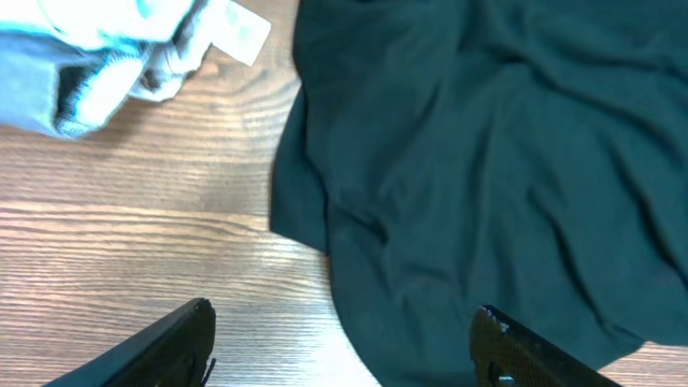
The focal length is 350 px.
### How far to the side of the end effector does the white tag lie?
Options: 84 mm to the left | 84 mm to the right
84 mm to the left

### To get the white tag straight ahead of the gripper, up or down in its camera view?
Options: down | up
up

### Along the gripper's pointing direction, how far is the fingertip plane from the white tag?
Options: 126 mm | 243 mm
243 mm

